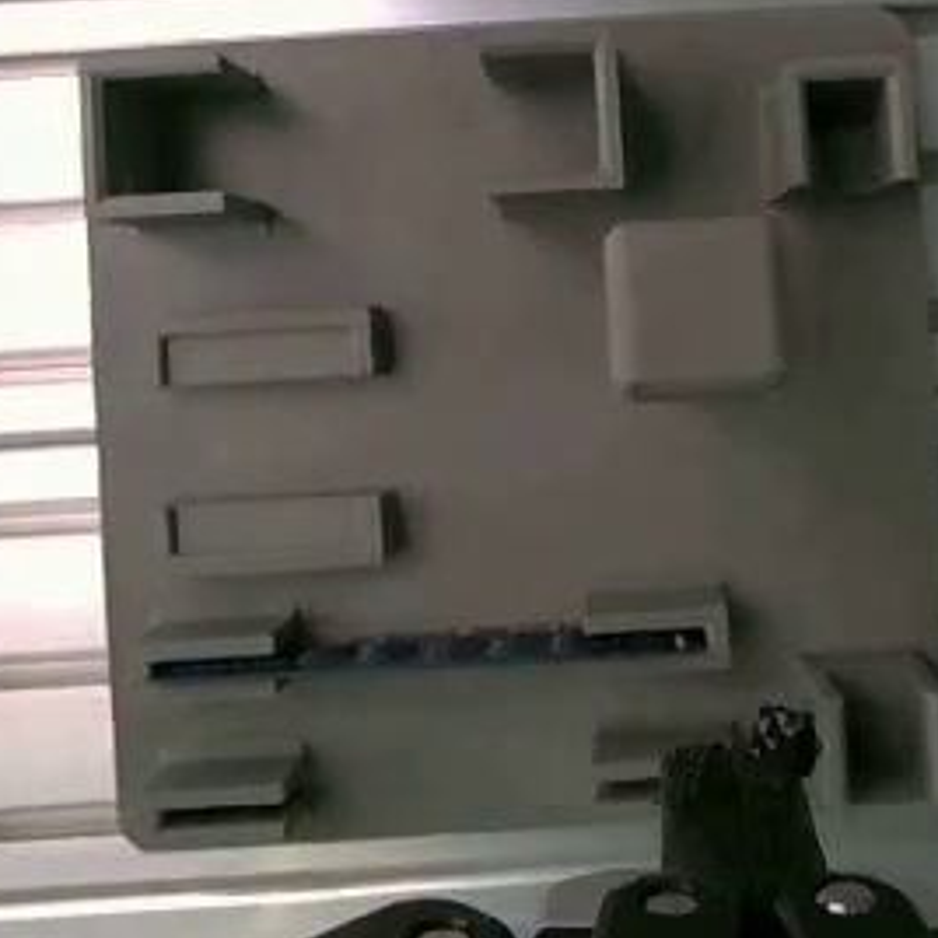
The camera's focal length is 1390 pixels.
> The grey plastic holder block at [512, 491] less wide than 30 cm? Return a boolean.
True
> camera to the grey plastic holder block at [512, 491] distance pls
I'd say 360 mm.
